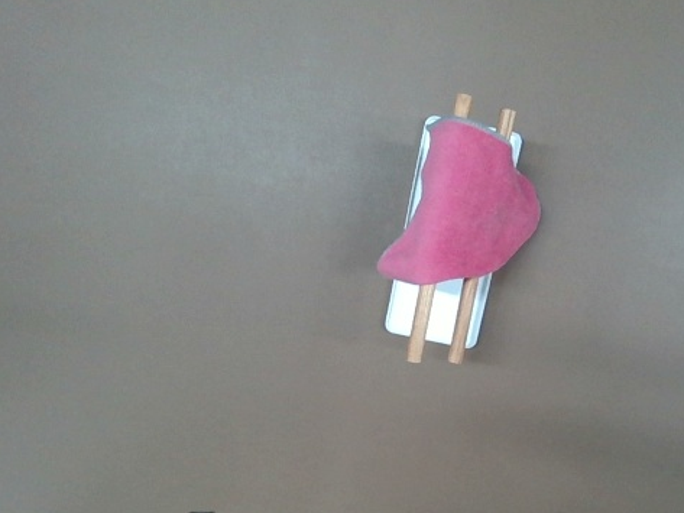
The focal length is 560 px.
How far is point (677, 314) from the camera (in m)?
0.636
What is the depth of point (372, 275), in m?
0.640
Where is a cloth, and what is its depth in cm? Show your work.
Location: (477, 211)
Endpoints: (443, 281), (498, 135)
Apparent size = √((498 - 443)² + (281 - 135)²) = 156 px
Physical size ≈ 13.7 cm
Distance = focal length · physical size / apparent size = 560 · 13.7 / 156 = 49.2 cm
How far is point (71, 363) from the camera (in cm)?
66.9
